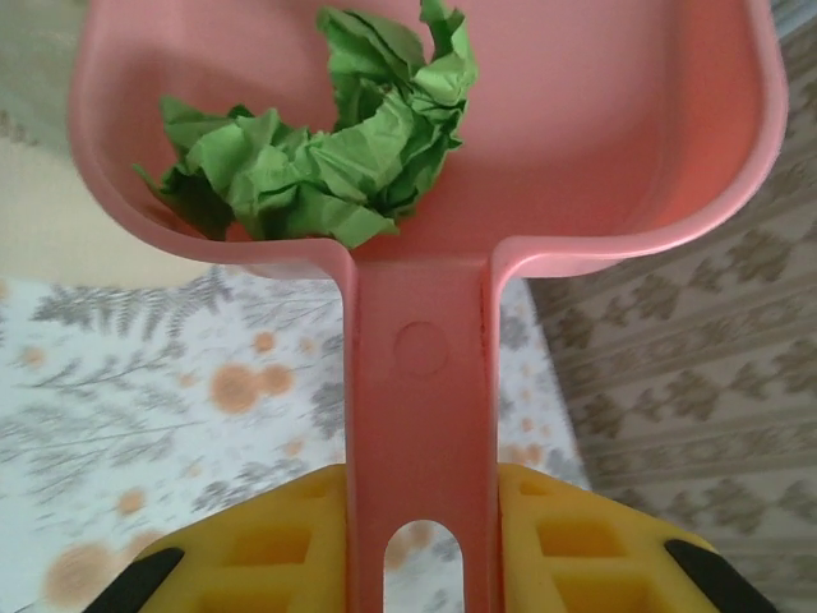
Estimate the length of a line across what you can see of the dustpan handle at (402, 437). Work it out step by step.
Real size ≈ 2.3 cm
Edges: (347, 438), (495, 437)
Size in pixels = √((495 - 347)² + (438 - 437)²) = 148 px
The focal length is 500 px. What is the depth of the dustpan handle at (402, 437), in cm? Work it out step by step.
Depth = focal length · real size / size in pixels = 500 · 2.3 / 148 = 7.8 cm
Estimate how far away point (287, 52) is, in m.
0.124
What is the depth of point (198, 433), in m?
0.423
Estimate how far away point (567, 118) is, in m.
0.119
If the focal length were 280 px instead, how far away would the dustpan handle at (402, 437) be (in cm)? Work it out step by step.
Depth = focal length · real size / size in pixels = 280 · 2.3 / 148 = 4.4 cm
